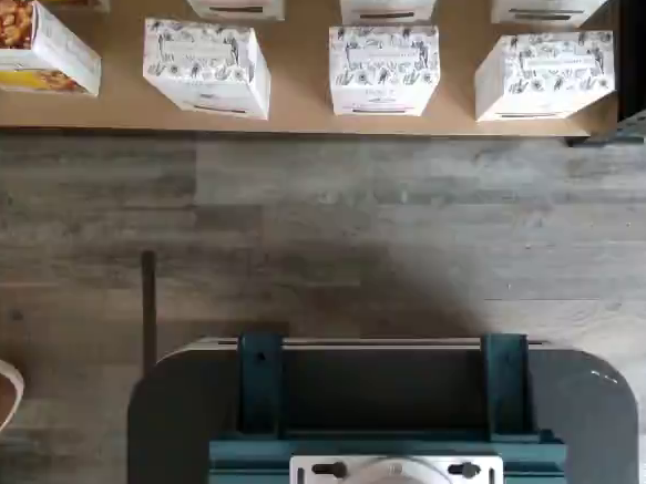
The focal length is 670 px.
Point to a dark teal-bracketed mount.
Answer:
(262,385)

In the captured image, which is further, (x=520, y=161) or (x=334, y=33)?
(x=520, y=161)

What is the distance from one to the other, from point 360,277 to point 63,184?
0.47m

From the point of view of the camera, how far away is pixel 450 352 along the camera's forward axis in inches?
25.64

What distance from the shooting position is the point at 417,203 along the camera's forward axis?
1.00m

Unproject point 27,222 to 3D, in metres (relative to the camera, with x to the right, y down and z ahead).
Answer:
(-0.450, -0.030, 1.031)

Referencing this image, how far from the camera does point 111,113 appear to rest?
3.128 ft

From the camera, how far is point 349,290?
1007mm

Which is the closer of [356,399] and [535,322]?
[356,399]

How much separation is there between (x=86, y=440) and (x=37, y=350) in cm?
15.6

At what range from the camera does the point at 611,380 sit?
636mm

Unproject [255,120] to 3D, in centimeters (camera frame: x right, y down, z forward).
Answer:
(-9.5, -17.1, 94.2)

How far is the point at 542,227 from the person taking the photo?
39.31 inches

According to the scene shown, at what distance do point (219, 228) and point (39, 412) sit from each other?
392 millimetres

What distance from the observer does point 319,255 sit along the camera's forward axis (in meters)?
1.01

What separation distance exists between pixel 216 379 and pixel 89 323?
1.420ft

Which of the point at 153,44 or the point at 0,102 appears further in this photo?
the point at 0,102

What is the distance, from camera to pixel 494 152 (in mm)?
1005
